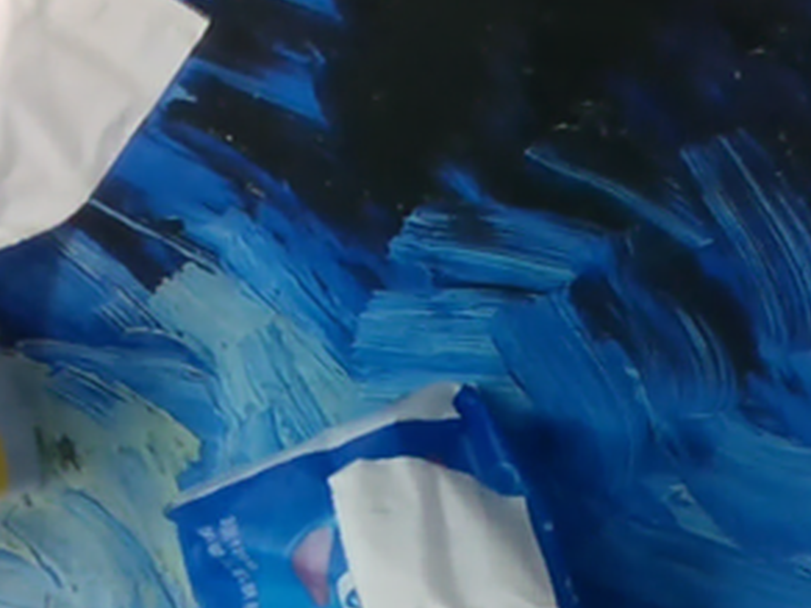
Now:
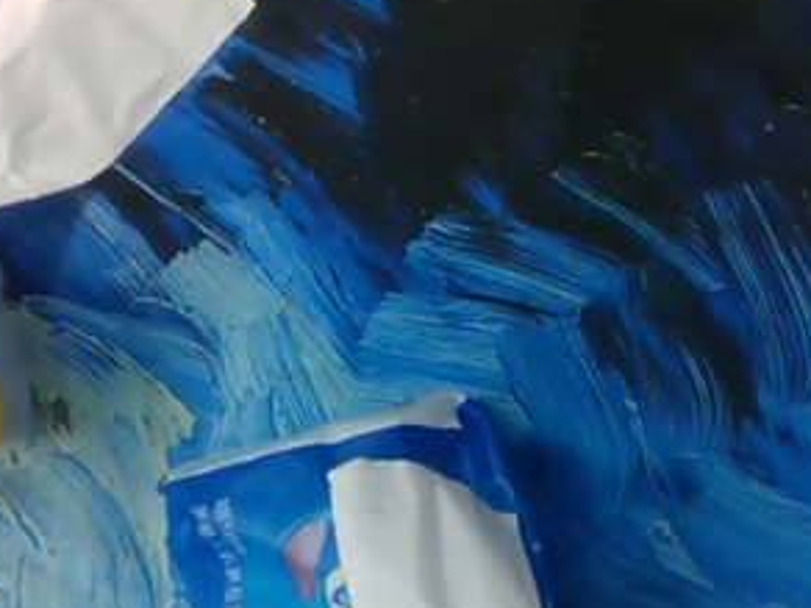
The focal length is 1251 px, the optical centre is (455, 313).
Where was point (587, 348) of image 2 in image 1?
[581, 321]
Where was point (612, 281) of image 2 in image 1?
[598, 251]
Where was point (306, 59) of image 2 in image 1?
[266, 70]
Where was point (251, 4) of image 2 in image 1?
[204, 23]
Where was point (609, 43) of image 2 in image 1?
[565, 12]
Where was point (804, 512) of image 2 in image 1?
out of view
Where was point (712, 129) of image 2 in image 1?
[679, 84]
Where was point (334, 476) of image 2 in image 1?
[335, 480]
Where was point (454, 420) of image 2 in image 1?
[451, 410]
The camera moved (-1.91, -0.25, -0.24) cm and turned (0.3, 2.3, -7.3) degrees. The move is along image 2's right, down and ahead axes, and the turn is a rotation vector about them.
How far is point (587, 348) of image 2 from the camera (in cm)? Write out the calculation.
Same point in image 1: (581, 321)
Lens distortion: small
With the camera's turn undone = (581, 321) rotated by (-0.3, -2.3, 7.3) degrees = (528, 340)
Disparity in x = 528 - 587 = -59 px
Pixels from centre = 528 - 455 = 73 px
Depth = (focal length × move right - pixels from centre × move ahead) / disparity = (1251 × (-1.91) - 73 × (-0.24)) / (-59) = (-2389.41 - (-17.52)) / (-59) = -2371.89 / (-59) = 40.2 cm
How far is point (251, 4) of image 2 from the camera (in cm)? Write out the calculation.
Same point in image 1: (204, 23)
Lens distortion: small
With the camera's turn undone = (204, 23) rotated by (-0.3, -2.3, 7.3) degrees = (191, -5)
Disparity in x = 191 - 251 = -60 px
Pixels from centre = 191 - 455 = -264 px
Depth = (focal length × move right - pixels from centre × move ahead) / disparity = (1251 × (-1.91) - (-264) × (-0.24)) / (-60) = (-2389.41 - 63.36) / (-60) = -2452.77 / (-60) = 40.9 cm
